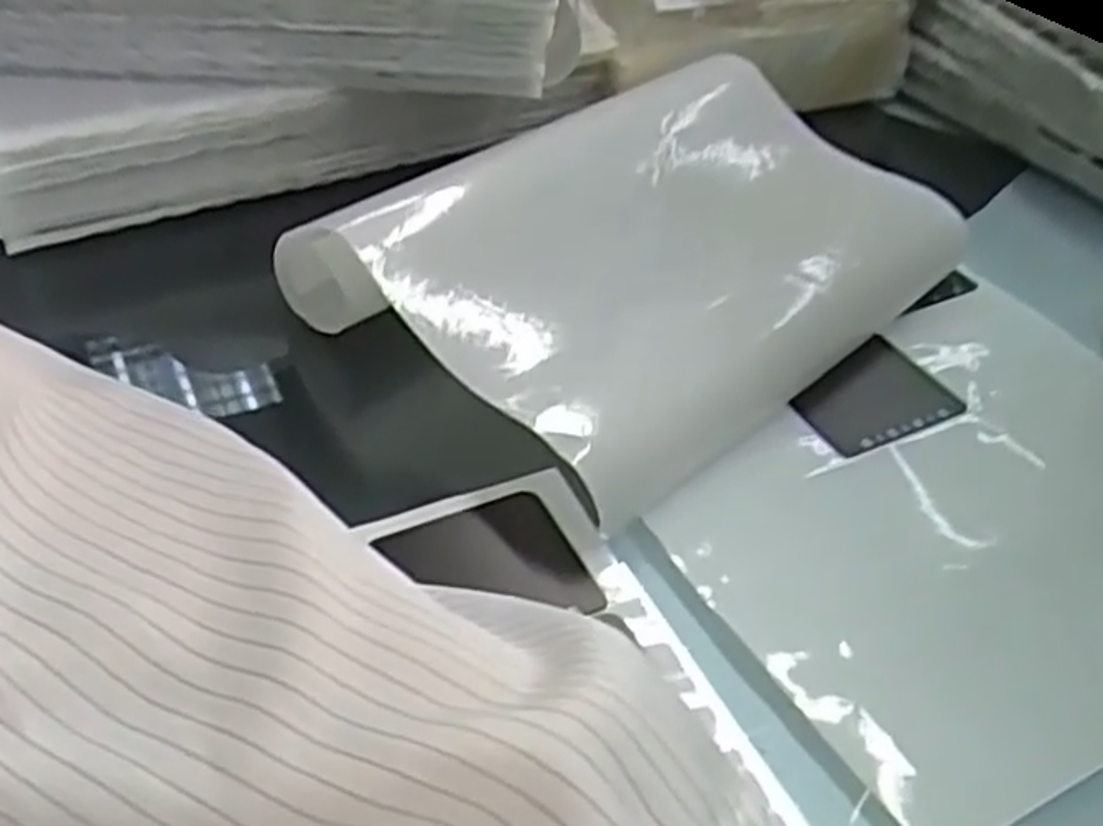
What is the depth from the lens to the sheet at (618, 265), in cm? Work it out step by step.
Opposite edges: (277, 274), (964, 222)
True size across the line of sight ≈ 24.8 cm
Apparent size = sqrt((964 - 277)^2 + (274 - 222)^2) = 689 px
Focal length ≈ 1040 px
Depth = focal length * true size / apparent size = 1040 * 24.8 / 689 = 37.4 cm
